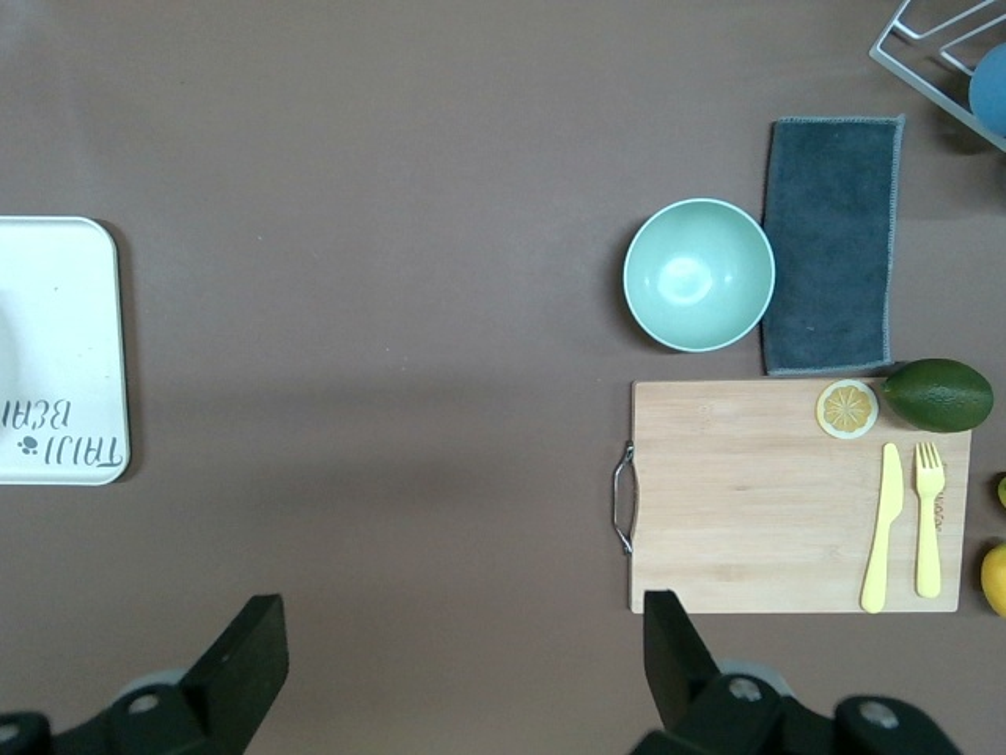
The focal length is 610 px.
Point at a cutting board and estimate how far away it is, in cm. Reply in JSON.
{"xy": [756, 507], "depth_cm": 59.7}
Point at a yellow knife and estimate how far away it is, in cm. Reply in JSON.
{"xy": [892, 478], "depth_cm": 59.0}
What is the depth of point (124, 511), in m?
0.620
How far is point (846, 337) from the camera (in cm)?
58.5
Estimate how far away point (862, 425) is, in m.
0.585
